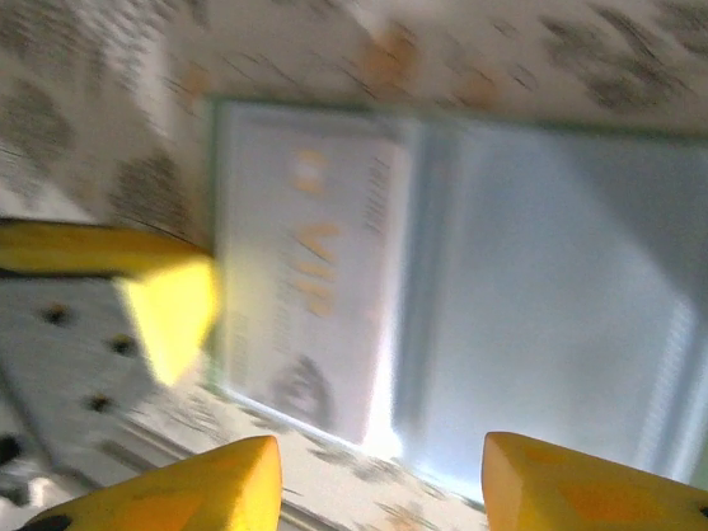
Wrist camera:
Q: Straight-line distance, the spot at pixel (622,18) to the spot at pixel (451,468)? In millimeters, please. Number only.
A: 122
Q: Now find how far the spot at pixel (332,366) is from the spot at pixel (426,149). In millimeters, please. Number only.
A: 71
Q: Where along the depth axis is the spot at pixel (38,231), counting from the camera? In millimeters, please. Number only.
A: 159
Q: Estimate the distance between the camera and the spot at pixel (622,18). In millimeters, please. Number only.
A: 102
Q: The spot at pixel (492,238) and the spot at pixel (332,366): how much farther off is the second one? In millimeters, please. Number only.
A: 28
